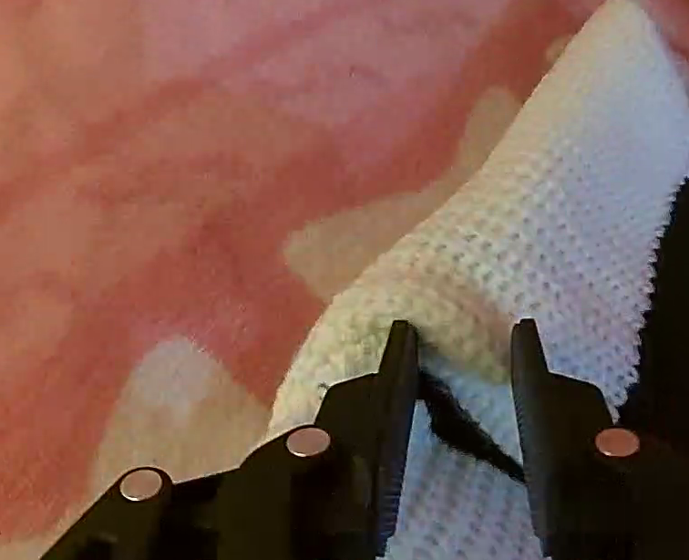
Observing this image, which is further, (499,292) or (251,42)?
(251,42)

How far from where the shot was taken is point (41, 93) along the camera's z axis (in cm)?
12.9

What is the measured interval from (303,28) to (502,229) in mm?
93

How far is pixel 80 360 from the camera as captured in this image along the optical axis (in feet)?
0.382

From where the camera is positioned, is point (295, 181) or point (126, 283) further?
point (295, 181)

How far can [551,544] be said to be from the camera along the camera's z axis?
2.68 inches

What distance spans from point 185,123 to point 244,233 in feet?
0.113

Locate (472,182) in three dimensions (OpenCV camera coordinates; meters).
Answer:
(0.032, -0.024, 0.137)

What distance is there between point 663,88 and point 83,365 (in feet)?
0.666

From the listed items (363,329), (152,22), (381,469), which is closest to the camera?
(381,469)

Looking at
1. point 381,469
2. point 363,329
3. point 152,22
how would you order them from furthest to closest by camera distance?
point 152,22, point 363,329, point 381,469

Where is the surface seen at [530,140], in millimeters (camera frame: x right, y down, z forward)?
(50, -37, 142)

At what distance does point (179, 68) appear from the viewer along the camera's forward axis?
145mm

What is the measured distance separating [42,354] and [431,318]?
0.087 meters

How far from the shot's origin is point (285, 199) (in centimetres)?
14.6

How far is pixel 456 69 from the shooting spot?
181 millimetres

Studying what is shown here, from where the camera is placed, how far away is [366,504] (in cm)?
7.6

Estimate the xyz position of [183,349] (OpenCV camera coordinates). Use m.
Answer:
(-0.037, 0.017, 0.125)

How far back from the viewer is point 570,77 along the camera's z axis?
157 millimetres

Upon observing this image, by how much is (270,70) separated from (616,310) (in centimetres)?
11.8

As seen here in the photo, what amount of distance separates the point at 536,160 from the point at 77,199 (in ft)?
0.385

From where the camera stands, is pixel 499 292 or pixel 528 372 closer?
pixel 528 372

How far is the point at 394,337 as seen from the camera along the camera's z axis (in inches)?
4.30
